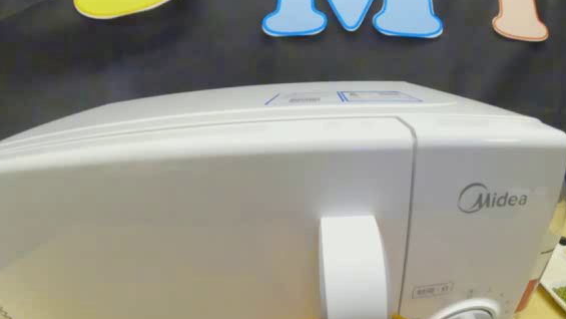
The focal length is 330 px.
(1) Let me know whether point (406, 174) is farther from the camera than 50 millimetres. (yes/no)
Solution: yes
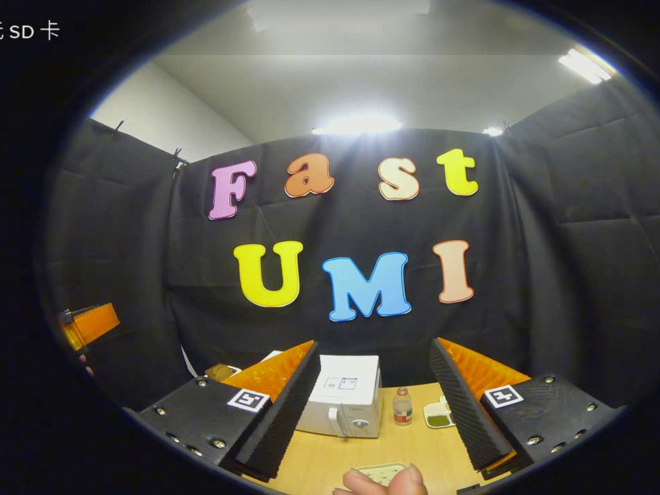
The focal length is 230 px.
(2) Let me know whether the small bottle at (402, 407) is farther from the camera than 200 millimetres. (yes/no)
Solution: yes
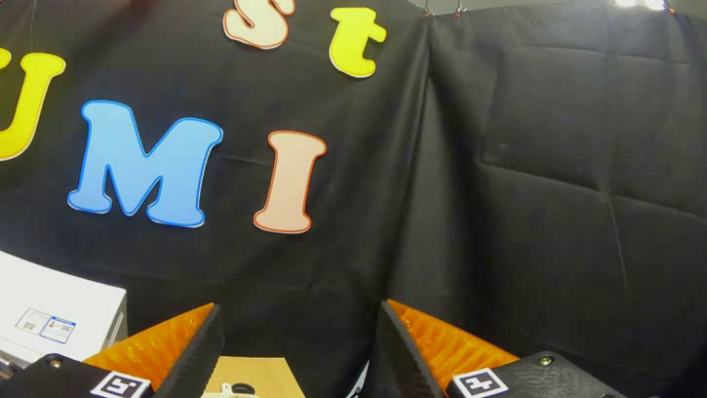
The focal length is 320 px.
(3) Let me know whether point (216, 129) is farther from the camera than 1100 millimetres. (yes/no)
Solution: no
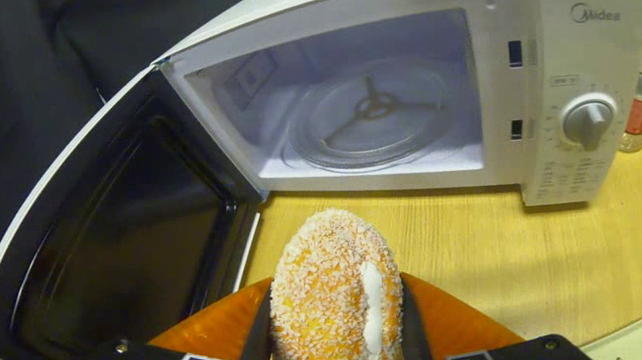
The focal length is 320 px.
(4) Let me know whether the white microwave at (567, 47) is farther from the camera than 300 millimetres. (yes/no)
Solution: no
